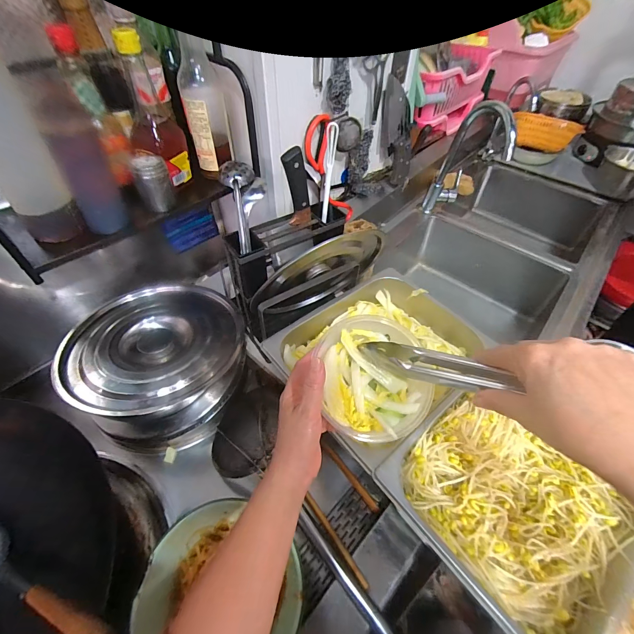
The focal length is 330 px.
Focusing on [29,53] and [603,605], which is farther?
[29,53]

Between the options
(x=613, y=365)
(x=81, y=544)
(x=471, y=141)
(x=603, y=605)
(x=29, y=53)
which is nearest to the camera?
(x=613, y=365)

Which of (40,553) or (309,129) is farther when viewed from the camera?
(309,129)

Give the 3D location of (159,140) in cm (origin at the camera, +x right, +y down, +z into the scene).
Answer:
(-23.9, -26.8, 50.2)

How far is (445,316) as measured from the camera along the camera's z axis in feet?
1.998

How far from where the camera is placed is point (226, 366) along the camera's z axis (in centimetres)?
56.1

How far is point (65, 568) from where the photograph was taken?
1.349 feet

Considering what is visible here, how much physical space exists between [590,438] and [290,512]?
0.245 meters

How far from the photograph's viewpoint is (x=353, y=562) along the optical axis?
45.0cm

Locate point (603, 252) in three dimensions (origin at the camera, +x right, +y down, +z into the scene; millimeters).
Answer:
(793, -178, 915)

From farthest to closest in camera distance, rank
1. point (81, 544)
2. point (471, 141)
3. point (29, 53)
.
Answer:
point (471, 141), point (29, 53), point (81, 544)

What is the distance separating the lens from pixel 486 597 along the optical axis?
1.127 feet

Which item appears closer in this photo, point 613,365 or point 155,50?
point 613,365

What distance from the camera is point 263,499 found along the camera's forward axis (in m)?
0.309

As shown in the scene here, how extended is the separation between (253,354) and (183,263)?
0.996 ft

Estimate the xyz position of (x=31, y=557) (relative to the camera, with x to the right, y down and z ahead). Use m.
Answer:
(-0.366, 0.307, 0.423)

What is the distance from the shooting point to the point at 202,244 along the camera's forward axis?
79.3 centimetres

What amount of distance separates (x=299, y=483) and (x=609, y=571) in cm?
36.4

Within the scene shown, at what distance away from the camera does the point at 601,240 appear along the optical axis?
959 mm

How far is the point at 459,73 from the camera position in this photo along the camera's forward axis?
0.943 m

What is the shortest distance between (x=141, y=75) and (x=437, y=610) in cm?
86.9

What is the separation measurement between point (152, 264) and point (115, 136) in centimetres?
28.3

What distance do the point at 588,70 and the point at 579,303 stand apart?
1370 millimetres
